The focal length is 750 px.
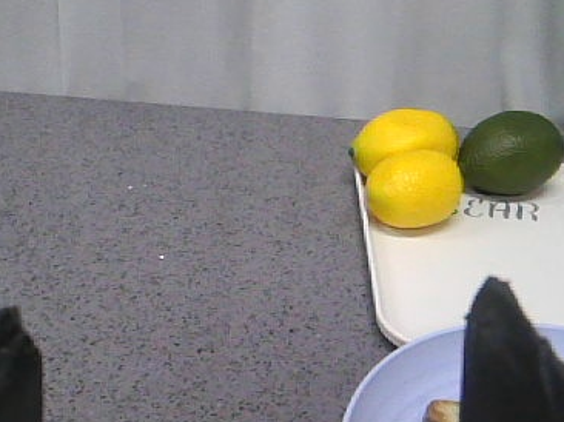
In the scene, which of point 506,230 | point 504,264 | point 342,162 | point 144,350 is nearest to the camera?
point 144,350

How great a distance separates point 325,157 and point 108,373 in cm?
32.2

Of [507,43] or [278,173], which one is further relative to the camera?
[507,43]

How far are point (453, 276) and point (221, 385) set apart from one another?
18.8 cm

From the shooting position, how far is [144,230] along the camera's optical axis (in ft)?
1.756

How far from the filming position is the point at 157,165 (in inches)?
24.70

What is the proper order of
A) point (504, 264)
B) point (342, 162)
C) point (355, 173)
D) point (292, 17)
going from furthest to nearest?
point (292, 17) > point (342, 162) > point (355, 173) > point (504, 264)

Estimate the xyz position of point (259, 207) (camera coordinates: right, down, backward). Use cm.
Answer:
(-1.7, -0.3, -57.6)

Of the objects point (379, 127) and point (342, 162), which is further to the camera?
point (342, 162)

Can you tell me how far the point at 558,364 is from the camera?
9.2 cm

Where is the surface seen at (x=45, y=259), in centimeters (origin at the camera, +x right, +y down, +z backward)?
(-15.5, 3.2, -49.4)

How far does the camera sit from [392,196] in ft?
1.748

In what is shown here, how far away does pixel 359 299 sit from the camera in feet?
1.570

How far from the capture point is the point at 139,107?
740 millimetres

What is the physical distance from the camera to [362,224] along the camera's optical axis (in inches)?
21.52

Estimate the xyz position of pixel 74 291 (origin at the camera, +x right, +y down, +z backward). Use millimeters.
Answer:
(-128, 50, -466)

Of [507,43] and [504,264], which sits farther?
[507,43]

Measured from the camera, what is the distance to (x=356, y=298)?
48.0cm

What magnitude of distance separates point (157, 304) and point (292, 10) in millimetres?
355

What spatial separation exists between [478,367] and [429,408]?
0.273 m

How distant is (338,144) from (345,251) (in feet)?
0.619

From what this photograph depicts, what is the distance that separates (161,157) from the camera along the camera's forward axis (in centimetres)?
64.2

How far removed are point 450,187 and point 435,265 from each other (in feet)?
0.198
